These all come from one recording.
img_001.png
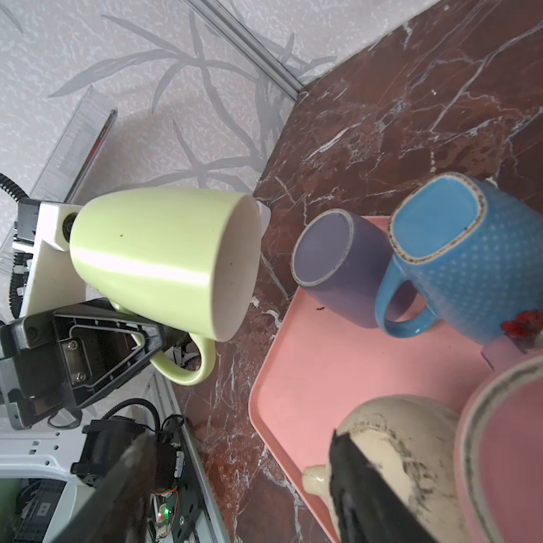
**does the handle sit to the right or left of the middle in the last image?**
right

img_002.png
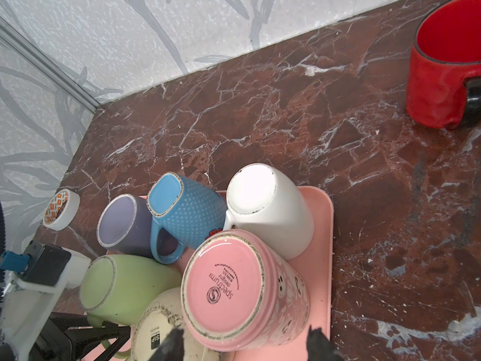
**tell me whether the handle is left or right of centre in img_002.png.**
right

